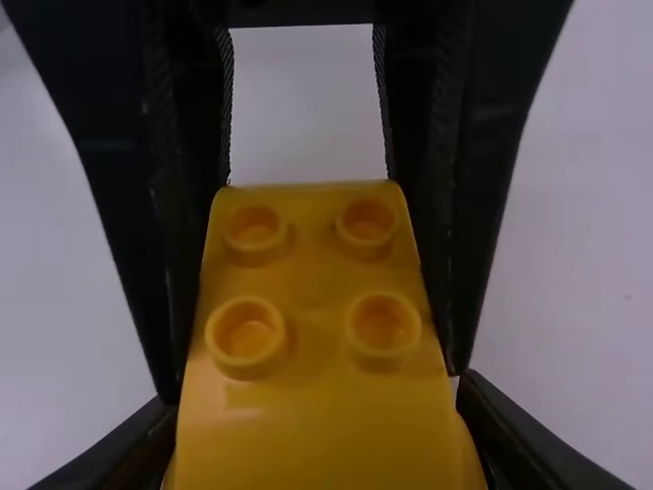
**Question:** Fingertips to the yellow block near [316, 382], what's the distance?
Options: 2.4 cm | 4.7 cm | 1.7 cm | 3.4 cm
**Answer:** 4.7 cm

